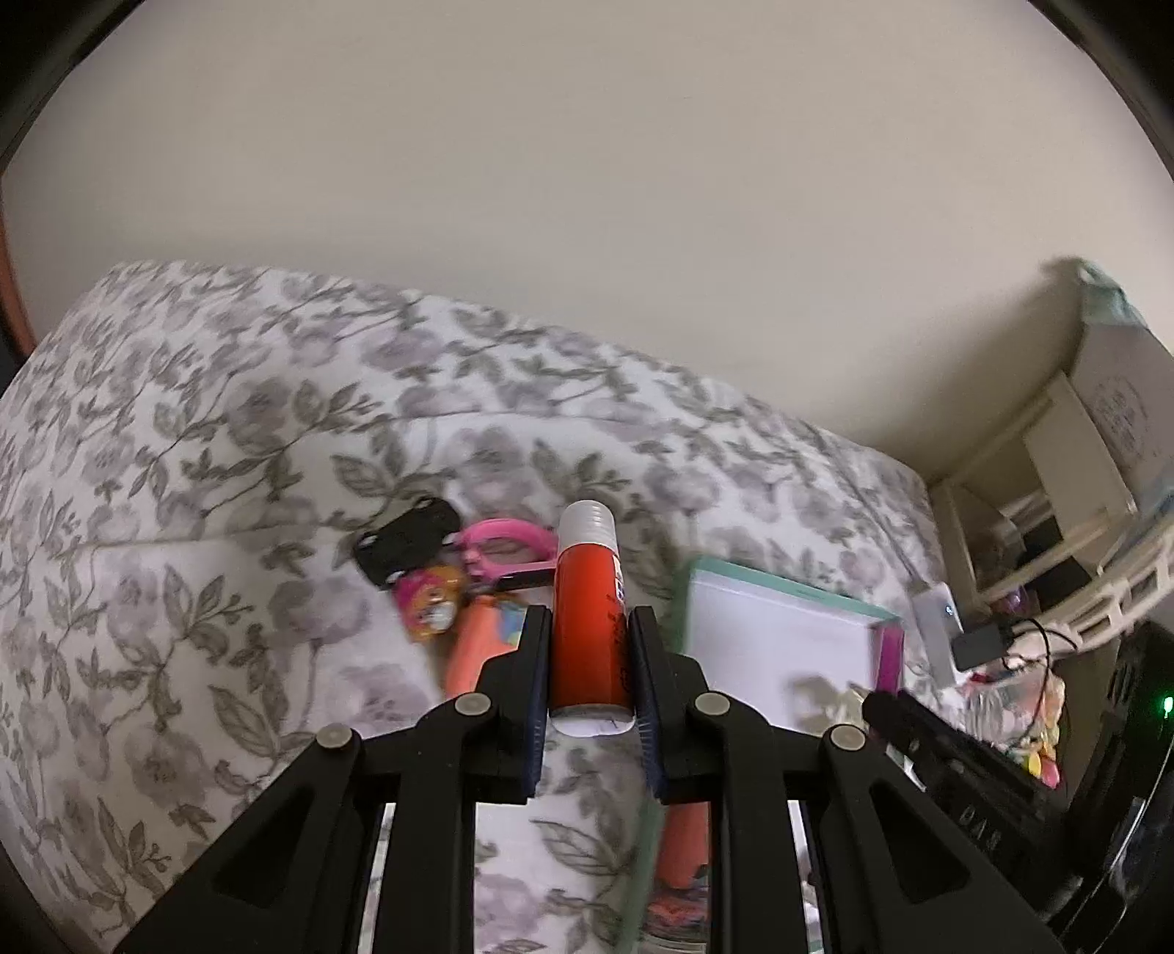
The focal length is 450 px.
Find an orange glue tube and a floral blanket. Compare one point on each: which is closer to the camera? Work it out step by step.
Orange glue tube: at (588, 643), depth ≈ 10.4 cm
Floral blanket: at (202, 442), depth ≈ 26.2 cm
Comparison: 10.4 < 26.2
Closer: orange glue tube
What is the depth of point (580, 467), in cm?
34.8
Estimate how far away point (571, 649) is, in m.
0.103
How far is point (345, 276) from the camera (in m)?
0.396
